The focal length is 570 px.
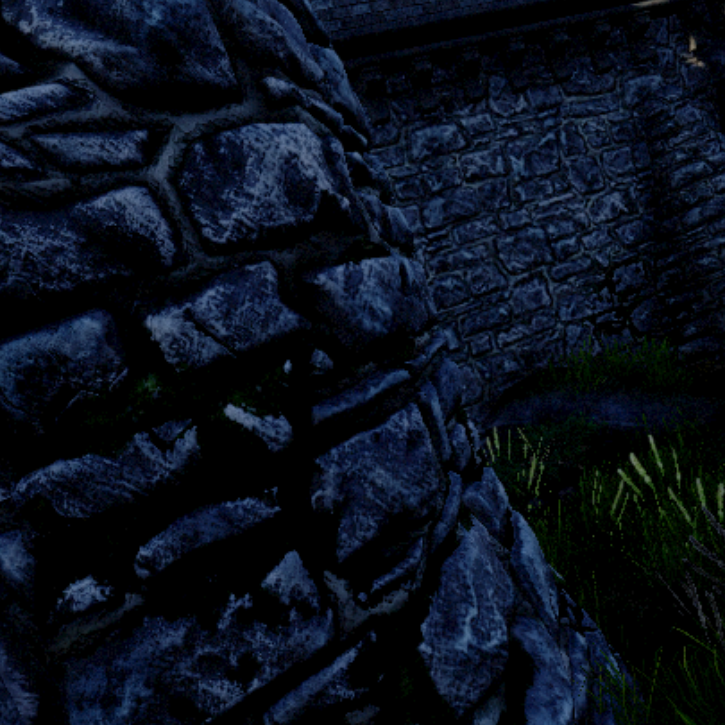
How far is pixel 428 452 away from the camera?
246 cm

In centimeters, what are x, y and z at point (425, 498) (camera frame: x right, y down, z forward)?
(25, 56, 228)

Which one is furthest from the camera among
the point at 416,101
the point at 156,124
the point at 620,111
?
the point at 620,111

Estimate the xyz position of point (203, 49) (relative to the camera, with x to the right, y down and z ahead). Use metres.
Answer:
(-0.57, -1.08, 2.18)

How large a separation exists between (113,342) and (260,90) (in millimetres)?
1195

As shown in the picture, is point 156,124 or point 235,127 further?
point 235,127

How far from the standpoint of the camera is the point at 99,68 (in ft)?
6.34

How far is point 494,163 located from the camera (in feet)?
38.4

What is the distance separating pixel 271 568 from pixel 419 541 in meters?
0.66

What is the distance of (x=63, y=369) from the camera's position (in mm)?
1709

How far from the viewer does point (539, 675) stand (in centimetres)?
253

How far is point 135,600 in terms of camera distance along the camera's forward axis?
1642 mm

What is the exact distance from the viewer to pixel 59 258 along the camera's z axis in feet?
5.61

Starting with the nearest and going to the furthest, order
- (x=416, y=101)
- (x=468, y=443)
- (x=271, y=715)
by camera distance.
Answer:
(x=271, y=715), (x=468, y=443), (x=416, y=101)

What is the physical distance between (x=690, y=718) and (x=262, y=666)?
233 cm

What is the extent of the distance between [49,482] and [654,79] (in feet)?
48.2

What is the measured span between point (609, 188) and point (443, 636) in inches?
478

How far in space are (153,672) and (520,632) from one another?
1.95m

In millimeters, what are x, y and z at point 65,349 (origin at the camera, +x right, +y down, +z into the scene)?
(-887, -26, 1713)

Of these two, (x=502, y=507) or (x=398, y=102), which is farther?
(x=398, y=102)

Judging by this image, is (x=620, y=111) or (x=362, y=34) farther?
(x=620, y=111)

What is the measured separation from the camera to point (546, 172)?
11994 mm

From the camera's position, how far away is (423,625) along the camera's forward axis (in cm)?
209
